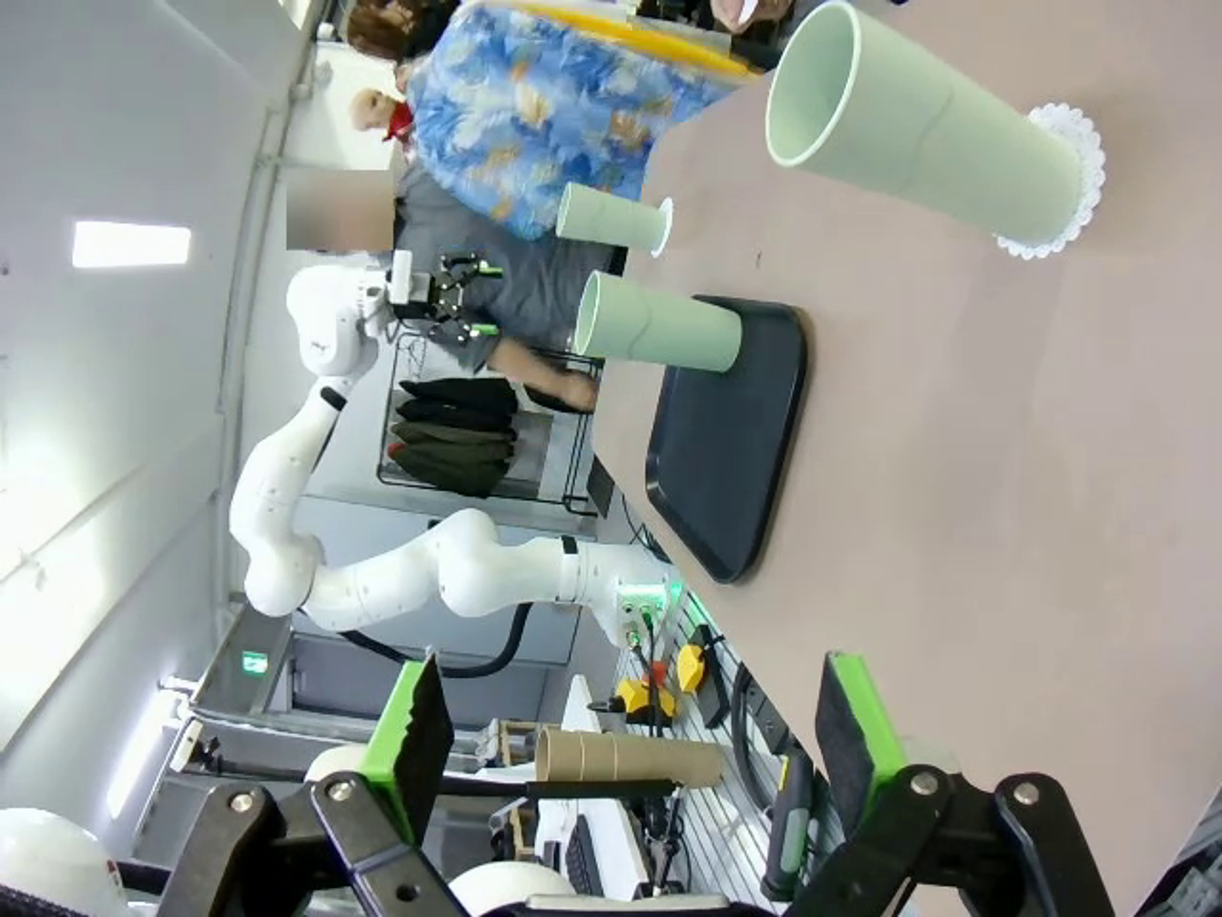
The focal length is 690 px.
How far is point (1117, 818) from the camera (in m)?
0.223
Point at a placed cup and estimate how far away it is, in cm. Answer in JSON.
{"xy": [625, 319], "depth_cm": 64.8}
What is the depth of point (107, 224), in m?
2.205
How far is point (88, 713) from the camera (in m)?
2.426
